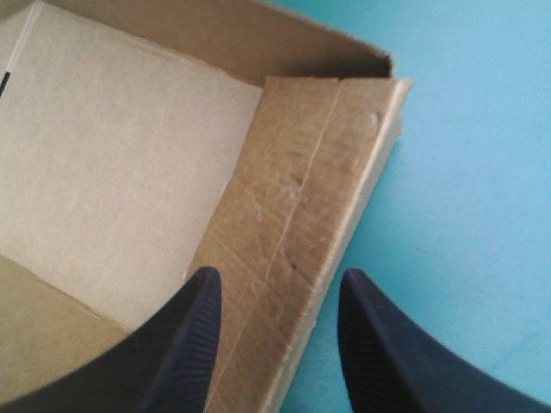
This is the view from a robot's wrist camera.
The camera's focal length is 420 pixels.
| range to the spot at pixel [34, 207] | 0.29 meters |
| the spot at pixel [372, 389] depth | 0.09 meters |
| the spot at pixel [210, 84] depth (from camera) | 0.27 meters |
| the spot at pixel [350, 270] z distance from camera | 0.12 meters |
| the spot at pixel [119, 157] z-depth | 0.28 meters |
